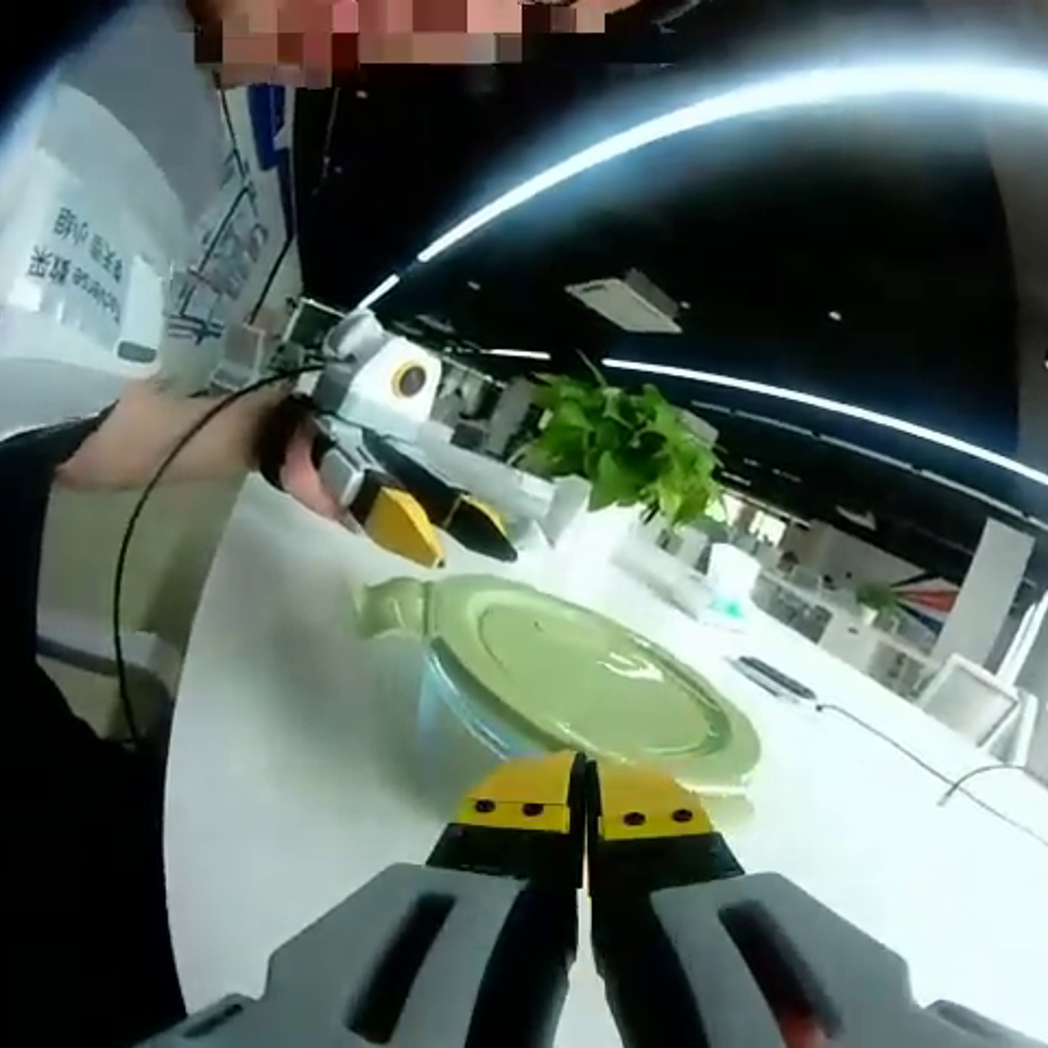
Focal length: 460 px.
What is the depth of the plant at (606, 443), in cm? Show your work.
Real span ≈ 28.4 cm
Endpoints: (542, 430), (715, 466)
Span in pixels = √((715 − 542)² + (466 − 430)²) = 177 px
Depth = focal length × real span / span in pixels = 460 × 28.4 / 177 = 73.8 cm
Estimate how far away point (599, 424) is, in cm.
67.3
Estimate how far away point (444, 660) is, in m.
0.161
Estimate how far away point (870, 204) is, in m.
1.591
